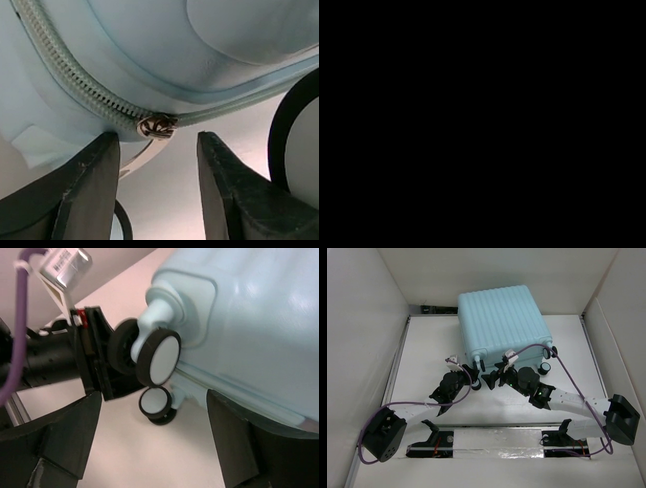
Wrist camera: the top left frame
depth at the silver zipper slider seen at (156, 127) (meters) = 0.148
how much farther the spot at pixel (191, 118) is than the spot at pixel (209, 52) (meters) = 0.023
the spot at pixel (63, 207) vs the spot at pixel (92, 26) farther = spot at pixel (92, 26)
